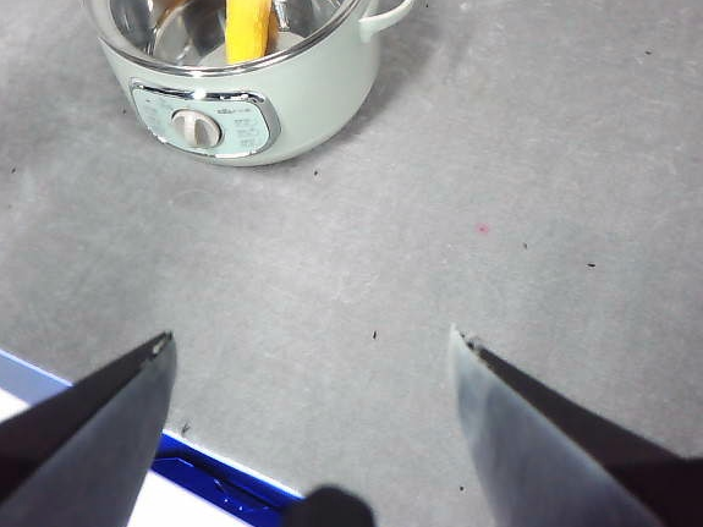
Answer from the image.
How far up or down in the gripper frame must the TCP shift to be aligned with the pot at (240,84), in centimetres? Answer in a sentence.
The TCP, moving up or down in the gripper frame to center on the pot at (240,84), needs to go 3.2 centimetres up.

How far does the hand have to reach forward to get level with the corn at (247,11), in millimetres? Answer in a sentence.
Along the tool axis, the corn at (247,11) sits beyond the tool tip by 421 millimetres.

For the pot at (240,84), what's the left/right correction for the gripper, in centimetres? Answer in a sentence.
Measured left/right from the fingertips, the pot at (240,84) sits 6.0 centimetres left.

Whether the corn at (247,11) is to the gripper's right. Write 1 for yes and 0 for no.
0

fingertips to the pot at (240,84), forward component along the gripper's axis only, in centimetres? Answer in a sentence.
Along the tool axis, the pot at (240,84) sits beyond the tool tip by 30.8 centimetres.

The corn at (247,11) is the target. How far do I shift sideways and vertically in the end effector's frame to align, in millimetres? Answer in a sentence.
The sideways and vertical offset from the gripper's axis to the corn at (247,11) is 65 millimetres left and 84 millimetres up.

